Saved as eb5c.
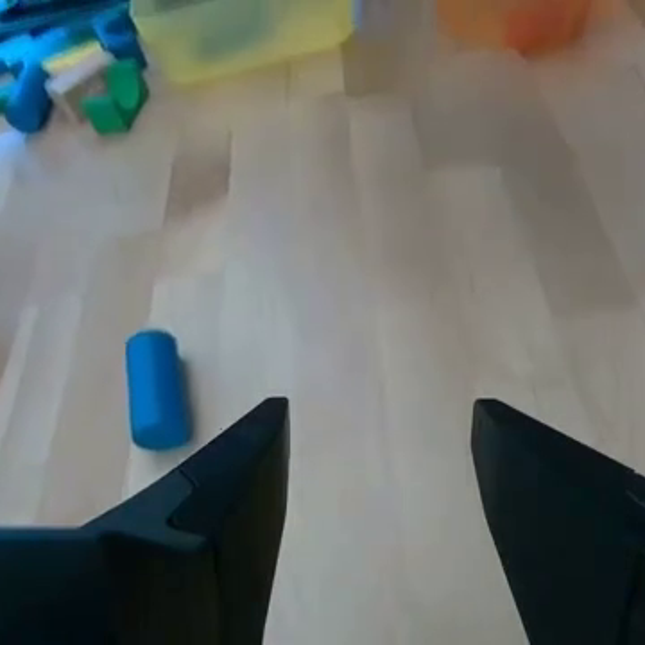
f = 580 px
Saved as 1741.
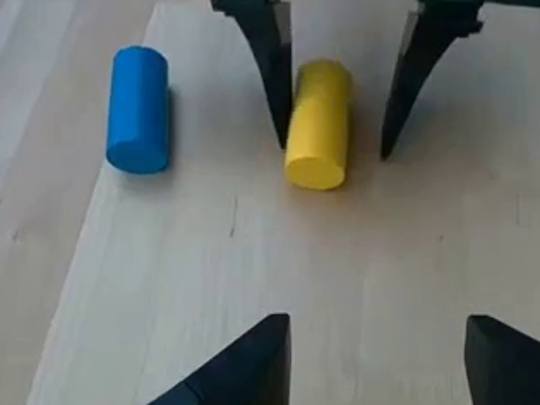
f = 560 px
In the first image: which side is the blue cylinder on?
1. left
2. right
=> 1
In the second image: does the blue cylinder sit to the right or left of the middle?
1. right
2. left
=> 2
